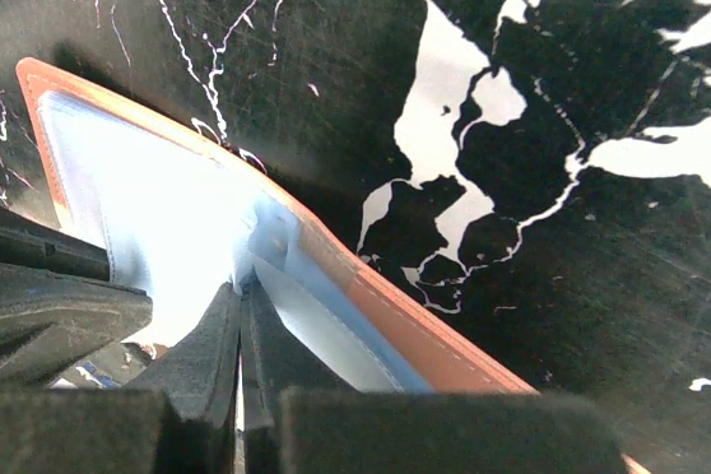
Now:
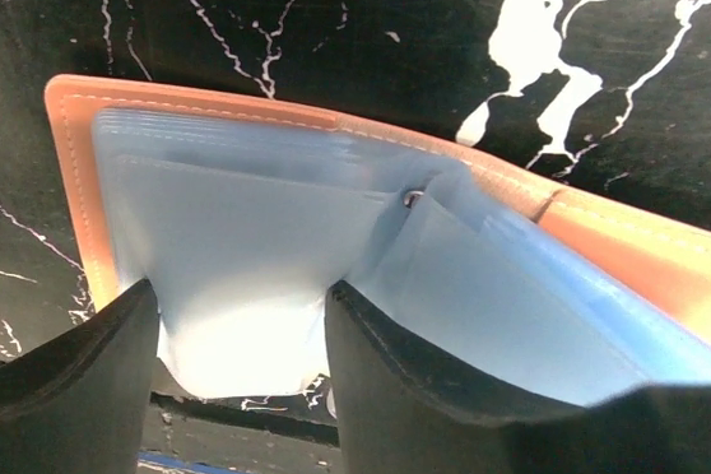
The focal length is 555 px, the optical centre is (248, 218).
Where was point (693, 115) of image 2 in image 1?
[580, 275]
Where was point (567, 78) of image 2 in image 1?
[463, 189]
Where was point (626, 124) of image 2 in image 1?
[515, 257]
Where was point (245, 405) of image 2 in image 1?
hidden
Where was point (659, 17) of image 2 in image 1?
[549, 162]
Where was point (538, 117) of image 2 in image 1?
[435, 217]
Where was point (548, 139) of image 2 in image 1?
[444, 242]
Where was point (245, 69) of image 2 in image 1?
[196, 73]
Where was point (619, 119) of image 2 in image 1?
[509, 250]
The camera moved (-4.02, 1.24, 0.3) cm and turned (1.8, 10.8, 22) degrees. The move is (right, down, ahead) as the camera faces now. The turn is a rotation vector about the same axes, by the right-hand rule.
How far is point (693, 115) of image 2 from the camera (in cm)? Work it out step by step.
Same point in image 1: (580, 275)
Lens distortion: too large to triangulate
Estimated depth ~ 9.4 cm
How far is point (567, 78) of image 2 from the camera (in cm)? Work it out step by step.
Same point in image 1: (463, 189)
Lens distortion: small
Corrected for the turn = (463, 189) rotated by (-1.8, -10.8, -22) degrees = (330, 152)
Parallax in x = 330 - 567 = -237 px
Pixels from centre = 330 - 248 = 82 px
Depth = (focal length * move right - pixels from centre * move ahead) / parallax = (555 * (-4.02) - 82 * 0.3) / (-237) = (-2231.1 - 24.6) / (-237) = -2255.7 / (-237) = 9.5 cm
